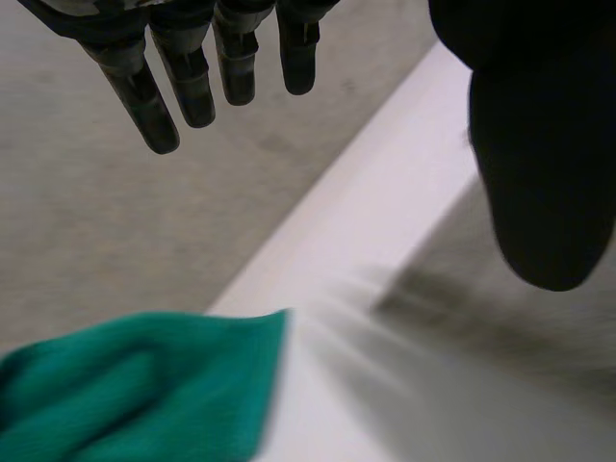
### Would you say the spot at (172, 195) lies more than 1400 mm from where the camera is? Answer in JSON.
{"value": false}

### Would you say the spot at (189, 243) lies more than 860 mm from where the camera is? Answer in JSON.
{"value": false}

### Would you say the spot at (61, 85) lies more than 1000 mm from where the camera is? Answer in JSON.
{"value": false}

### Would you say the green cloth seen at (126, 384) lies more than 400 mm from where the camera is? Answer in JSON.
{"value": false}

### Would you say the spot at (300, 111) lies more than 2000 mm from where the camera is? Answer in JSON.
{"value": false}

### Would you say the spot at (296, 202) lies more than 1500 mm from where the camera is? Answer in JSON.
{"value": false}

